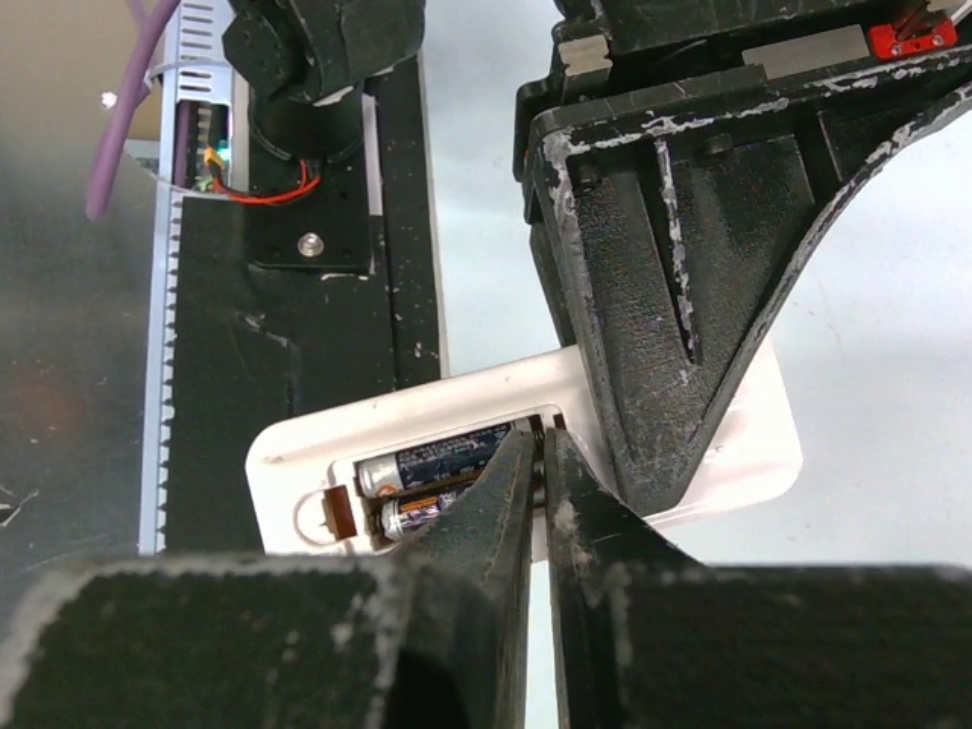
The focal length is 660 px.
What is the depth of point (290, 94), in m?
0.33
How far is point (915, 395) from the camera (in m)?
0.52
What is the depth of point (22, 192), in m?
0.35
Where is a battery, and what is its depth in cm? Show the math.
Pixel: (412, 512)
Edge pixels: (383, 526), (456, 483)
Size in pixels = √((456 - 383)² + (526 - 483)²) = 85 px
Real size ≈ 1.9 cm
Distance from the camera = focal length · real size / size in pixels = 660 · 1.9 / 85 = 14.8 cm
